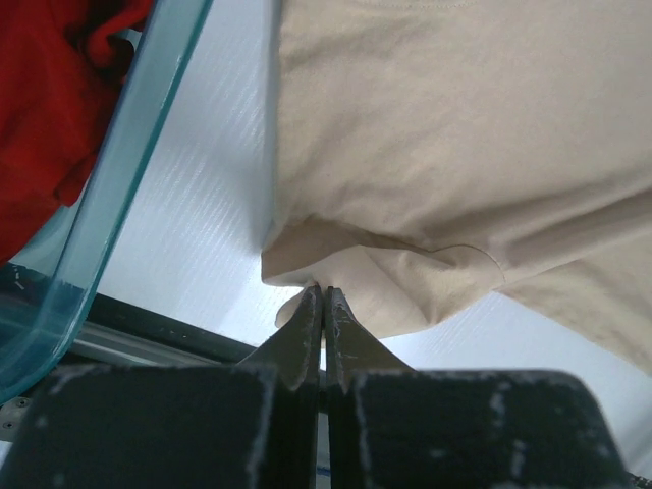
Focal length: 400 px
Input: Estimate the camera's range to the tan cloth @ column 458, row 153.
Output: 24.2 cm
Input: The spot at column 162, row 319 — depth?
Output: 25.8 cm
Input: From where this photo was taken, how far away is the spot at column 58, row 236?
Output: 21.4 cm
Input: Of the spot at column 7, row 274 and the spot at column 151, row 87, which has the smaller depth?
Output: the spot at column 151, row 87
Input: What's the camera's distance to the spot at column 109, row 179?
Output: 13.3 cm
Input: what's the real distance the spot at column 162, row 319 to the tan cloth @ column 458, row 153
Output: 21.5 cm
Input: What is the true 3D distance from the spot at column 7, row 274 to the spot at column 151, row 87?
Output: 18.1 cm
Input: distance camera the spot at column 142, row 417
Output: 3.2 cm
